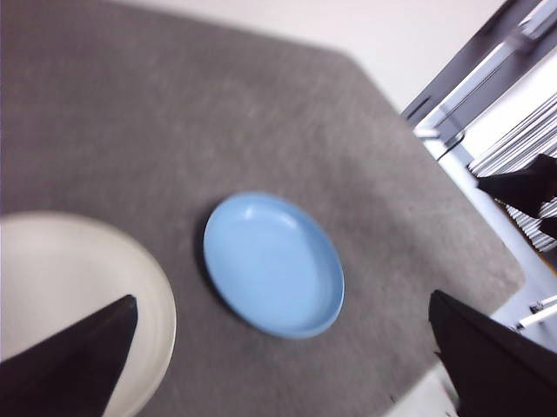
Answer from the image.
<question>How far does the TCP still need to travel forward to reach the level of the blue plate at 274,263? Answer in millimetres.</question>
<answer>Around 347 mm forward.</answer>
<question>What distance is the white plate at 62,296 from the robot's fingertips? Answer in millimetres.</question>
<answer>The white plate at 62,296 is 313 mm away.</answer>
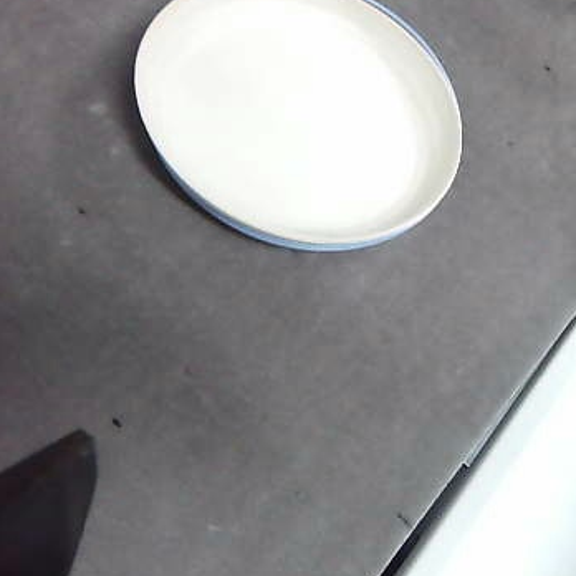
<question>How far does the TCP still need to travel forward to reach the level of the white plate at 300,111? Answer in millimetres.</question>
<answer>Around 383 mm forward.</answer>
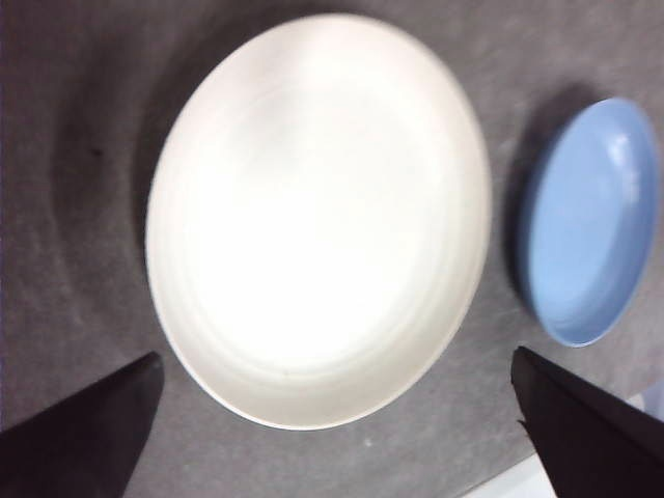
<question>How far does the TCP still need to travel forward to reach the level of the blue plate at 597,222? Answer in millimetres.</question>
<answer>Around 291 mm forward.</answer>
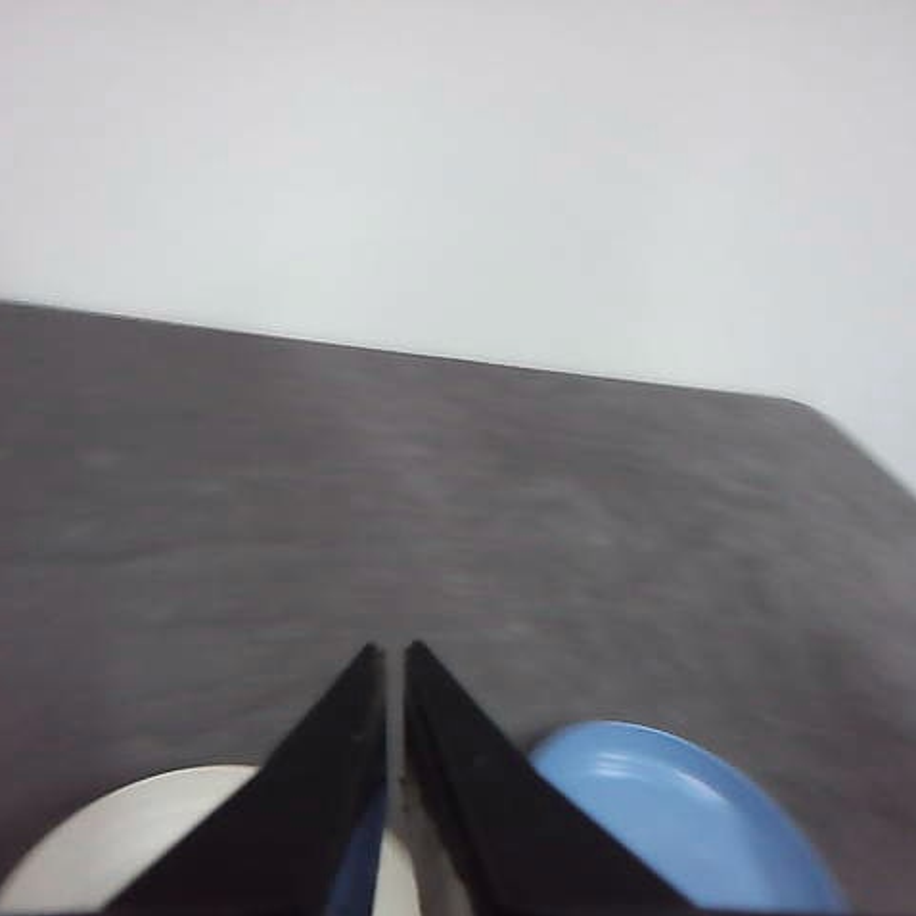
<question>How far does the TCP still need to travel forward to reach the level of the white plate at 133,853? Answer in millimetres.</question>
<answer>Around 206 mm forward.</answer>
